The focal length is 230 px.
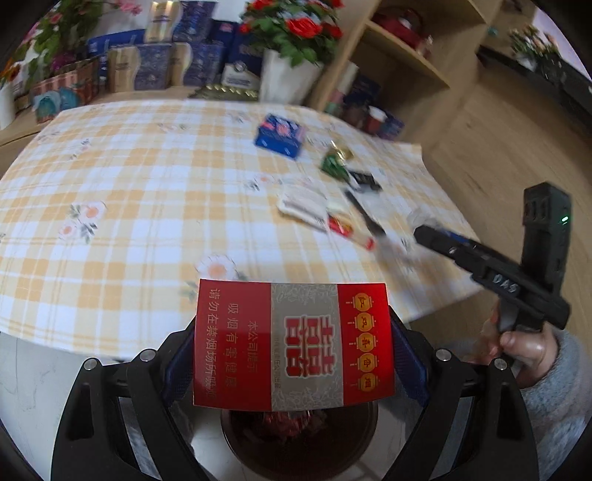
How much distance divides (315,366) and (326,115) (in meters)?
0.694

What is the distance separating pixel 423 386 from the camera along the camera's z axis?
0.059 meters

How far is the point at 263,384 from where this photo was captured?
2.99 inches

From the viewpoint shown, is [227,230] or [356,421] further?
[356,421]

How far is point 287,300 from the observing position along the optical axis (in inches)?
3.63

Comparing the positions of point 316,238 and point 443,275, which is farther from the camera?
point 443,275

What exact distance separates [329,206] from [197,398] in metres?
0.301

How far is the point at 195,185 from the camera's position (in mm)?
266

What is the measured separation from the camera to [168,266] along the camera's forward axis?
0.191 metres

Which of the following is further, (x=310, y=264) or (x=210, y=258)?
(x=310, y=264)

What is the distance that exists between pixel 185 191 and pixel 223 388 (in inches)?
9.62

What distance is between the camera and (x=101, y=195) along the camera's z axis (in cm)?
20.2

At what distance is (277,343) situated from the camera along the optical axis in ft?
0.276

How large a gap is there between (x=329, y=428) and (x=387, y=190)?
20.79 inches

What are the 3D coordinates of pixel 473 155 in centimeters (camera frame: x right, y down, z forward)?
(66.1, -33.4, 59.8)

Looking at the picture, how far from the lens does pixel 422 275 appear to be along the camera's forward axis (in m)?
0.318

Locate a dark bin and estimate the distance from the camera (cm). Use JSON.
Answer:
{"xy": [365, 433], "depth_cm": 27.8}

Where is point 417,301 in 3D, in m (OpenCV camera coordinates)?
(0.172, 0.078, 0.279)
